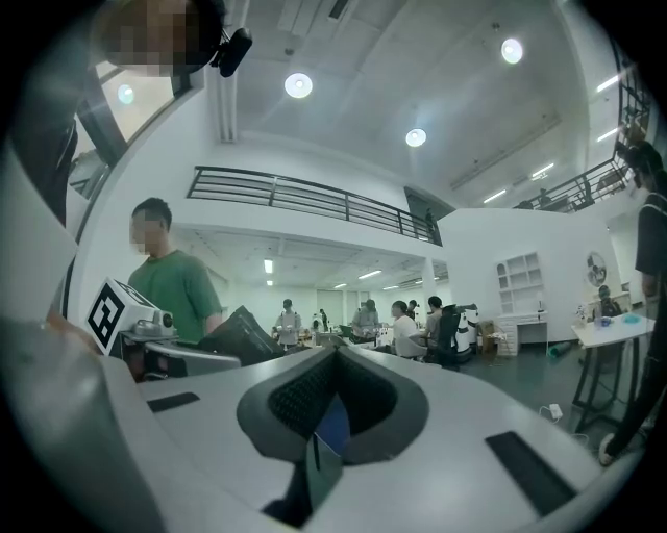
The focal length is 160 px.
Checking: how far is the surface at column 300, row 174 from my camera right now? ~3.47m
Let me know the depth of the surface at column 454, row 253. ~4.00m
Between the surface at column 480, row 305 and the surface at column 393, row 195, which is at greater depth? The surface at column 393, row 195
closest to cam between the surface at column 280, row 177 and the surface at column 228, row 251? The surface at column 280, row 177
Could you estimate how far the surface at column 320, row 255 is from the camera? ~4.18m
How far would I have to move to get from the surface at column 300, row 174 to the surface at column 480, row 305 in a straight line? ~5.53m
